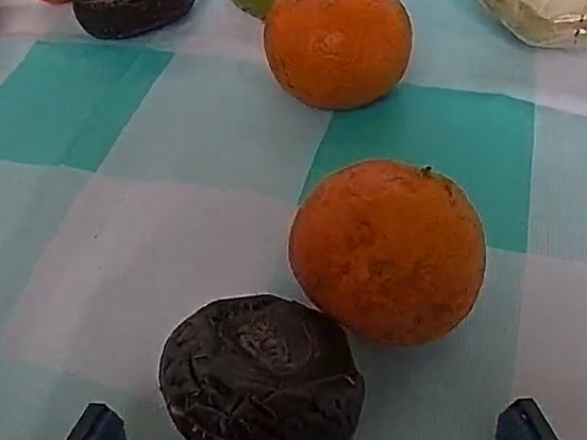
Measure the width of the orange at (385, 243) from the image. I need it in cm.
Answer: 3.7 centimetres
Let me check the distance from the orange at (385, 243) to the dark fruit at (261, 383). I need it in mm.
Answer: 32 millimetres
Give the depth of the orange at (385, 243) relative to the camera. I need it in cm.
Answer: 11.4 centimetres
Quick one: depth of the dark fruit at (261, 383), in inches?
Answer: 4.2 inches
